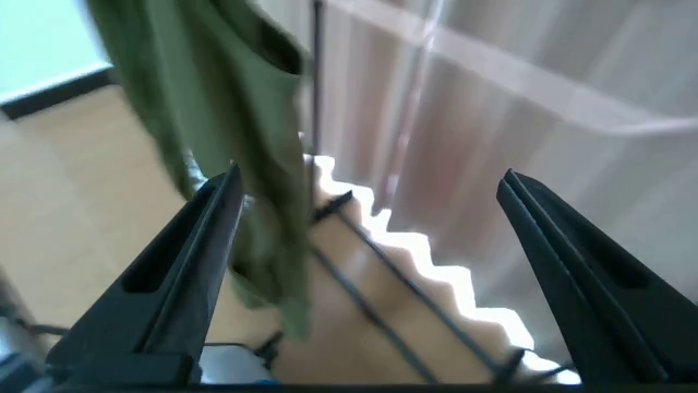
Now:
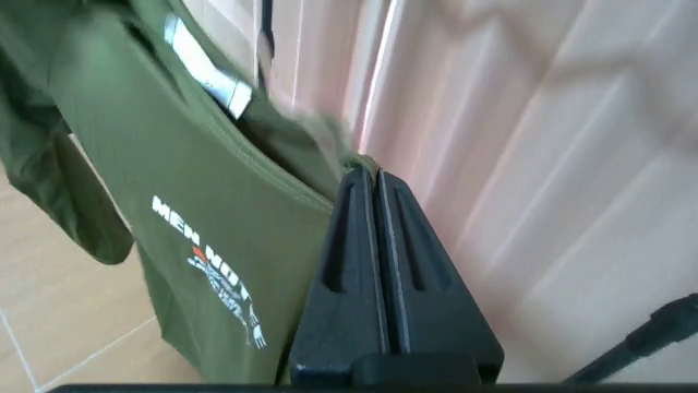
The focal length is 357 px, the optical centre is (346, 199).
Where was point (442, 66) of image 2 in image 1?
out of view
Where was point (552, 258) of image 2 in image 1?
[626, 196]
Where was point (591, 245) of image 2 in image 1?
[678, 182]
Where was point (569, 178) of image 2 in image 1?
[662, 106]
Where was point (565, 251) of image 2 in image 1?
[644, 189]
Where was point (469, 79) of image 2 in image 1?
out of view
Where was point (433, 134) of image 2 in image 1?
[498, 60]
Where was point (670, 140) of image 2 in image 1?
out of view
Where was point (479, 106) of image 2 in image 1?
[556, 23]
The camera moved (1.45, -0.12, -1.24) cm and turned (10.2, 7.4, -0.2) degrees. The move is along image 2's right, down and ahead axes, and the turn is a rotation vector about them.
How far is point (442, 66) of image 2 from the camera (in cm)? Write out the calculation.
Same point in image 1: out of view, so can't triangulate
Depth ≈ 62.9 cm
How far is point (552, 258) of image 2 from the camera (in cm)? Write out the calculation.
Same point in image 1: (626, 196)
Lens distortion: small
With the camera's turn undone = (626, 196) rotated by (-10.2, -7.4, 0.2) degrees = (561, 259)
Disparity in x = 561 − 552 = 9 px, too small to triangulate
Depth ≈ 68.6 cm
